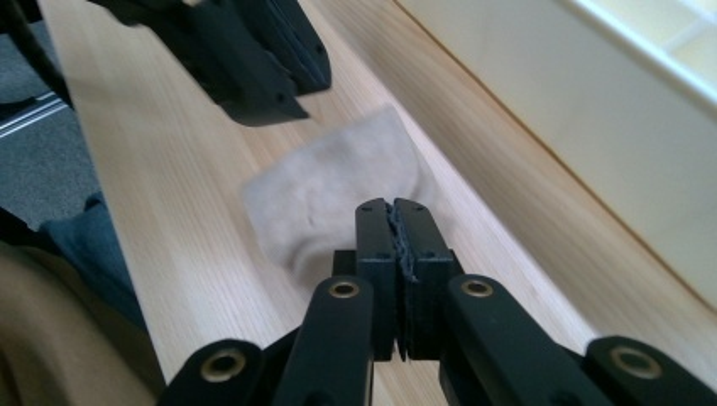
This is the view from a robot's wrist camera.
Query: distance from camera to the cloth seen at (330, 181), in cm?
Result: 19.3 cm.
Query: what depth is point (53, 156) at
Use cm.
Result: 107.6 cm.
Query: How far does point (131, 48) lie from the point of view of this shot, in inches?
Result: 9.8 in.
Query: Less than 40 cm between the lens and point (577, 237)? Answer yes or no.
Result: Yes.
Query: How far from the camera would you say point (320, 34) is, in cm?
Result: 23.7 cm.
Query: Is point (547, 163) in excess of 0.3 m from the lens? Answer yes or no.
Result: No.
